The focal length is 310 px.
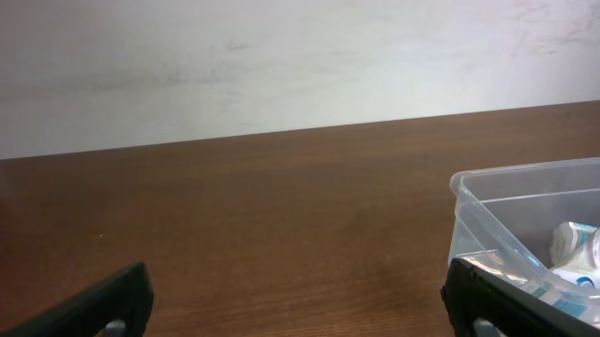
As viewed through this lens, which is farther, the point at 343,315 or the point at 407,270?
the point at 407,270

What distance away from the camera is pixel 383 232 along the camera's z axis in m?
0.35

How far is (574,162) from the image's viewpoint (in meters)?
0.27

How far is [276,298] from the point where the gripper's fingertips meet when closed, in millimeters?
211

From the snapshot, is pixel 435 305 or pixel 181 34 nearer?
pixel 435 305

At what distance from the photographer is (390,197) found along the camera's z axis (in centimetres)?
41.0

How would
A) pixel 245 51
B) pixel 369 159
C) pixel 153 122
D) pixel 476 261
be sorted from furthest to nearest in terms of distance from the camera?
1. pixel 153 122
2. pixel 245 51
3. pixel 369 159
4. pixel 476 261

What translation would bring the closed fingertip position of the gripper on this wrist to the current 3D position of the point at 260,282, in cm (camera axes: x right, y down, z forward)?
(-4.0, 7.9, 20.8)

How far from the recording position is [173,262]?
1.091ft

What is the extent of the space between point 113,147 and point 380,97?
0.54 metres

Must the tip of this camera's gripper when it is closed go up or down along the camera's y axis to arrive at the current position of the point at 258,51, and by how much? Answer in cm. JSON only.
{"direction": "up", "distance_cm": 24.5}

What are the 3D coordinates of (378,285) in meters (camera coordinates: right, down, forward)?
(0.074, 0.111, 0.291)

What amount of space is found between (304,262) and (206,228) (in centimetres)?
13.5

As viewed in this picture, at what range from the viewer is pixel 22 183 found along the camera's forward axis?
1.666 feet

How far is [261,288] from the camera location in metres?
0.30

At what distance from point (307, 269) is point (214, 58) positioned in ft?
1.36

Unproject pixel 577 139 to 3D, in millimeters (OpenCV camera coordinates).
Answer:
(478, -51, 520)

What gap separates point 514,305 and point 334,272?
25.4 cm

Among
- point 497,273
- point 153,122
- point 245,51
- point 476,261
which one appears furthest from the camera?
point 153,122

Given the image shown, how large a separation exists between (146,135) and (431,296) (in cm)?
56.4

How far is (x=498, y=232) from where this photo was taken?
0.676 feet

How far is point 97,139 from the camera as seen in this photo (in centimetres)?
59.3

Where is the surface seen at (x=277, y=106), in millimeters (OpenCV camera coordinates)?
(-47, -124, 600)

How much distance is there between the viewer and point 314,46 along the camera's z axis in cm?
55.4

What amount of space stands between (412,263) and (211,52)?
18.47 inches

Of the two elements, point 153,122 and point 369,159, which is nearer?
point 369,159

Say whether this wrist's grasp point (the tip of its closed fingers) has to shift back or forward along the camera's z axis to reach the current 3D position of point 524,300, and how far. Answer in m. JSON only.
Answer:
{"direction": "back", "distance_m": 0.029}
